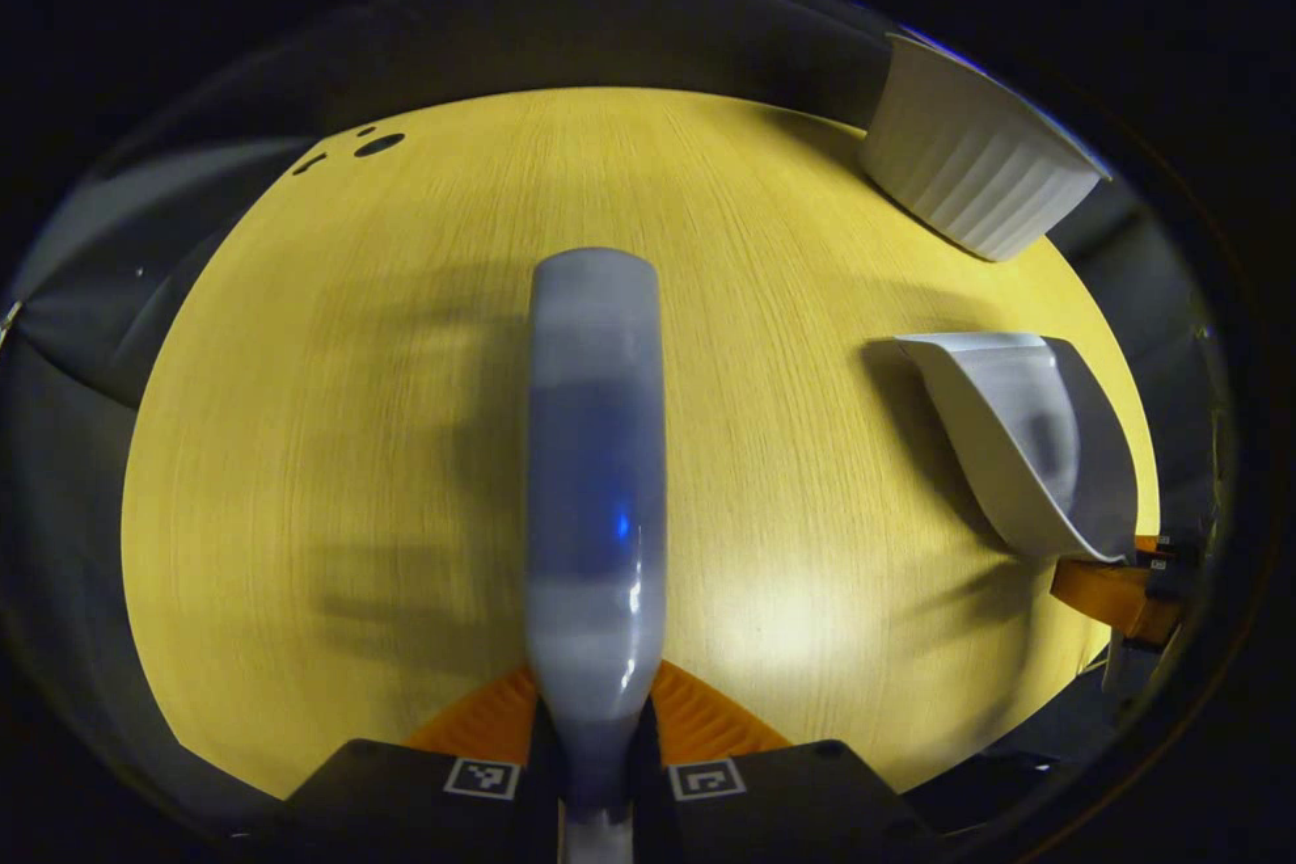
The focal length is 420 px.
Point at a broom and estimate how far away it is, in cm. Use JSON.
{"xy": [595, 473], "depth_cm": 10.9}
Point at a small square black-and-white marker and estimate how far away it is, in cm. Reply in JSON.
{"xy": [484, 776], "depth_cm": 6.1}
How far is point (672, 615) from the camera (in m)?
0.145
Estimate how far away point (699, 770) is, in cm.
6.5
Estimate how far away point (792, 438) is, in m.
0.158
